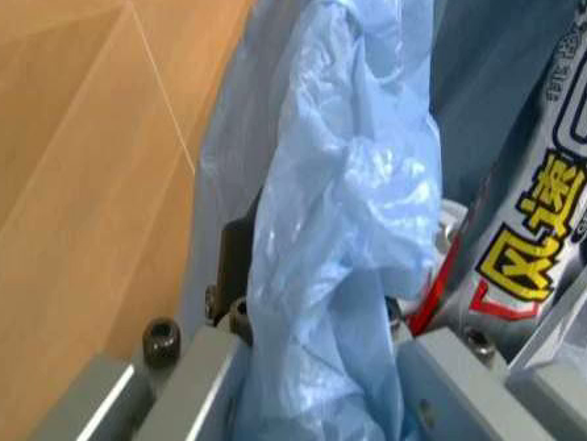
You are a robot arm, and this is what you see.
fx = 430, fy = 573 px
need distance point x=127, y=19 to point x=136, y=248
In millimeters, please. 269mm
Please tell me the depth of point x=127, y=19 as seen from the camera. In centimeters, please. 57.9cm
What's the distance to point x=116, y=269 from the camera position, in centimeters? 45.3cm
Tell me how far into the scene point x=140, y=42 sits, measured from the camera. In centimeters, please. 57.1cm
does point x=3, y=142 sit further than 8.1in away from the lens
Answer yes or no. yes
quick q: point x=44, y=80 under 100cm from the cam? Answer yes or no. yes
